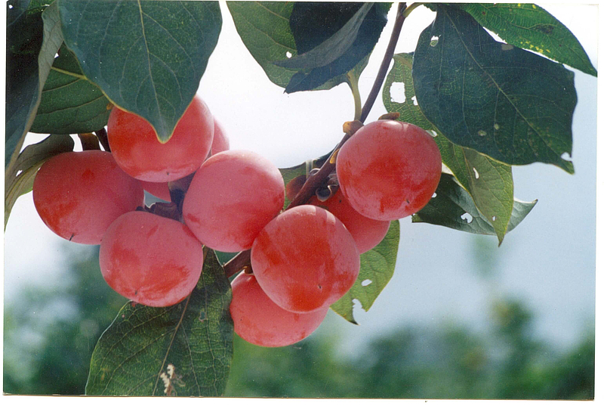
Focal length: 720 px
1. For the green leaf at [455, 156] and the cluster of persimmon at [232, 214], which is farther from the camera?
the green leaf
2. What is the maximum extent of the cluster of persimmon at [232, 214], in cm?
about 22.2 cm
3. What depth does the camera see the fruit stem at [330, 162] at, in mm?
about 455 mm
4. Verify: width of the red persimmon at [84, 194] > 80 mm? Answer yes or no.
no
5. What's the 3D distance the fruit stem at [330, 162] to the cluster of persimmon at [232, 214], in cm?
about 7.8 cm
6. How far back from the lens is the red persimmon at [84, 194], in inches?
about 16.9 in
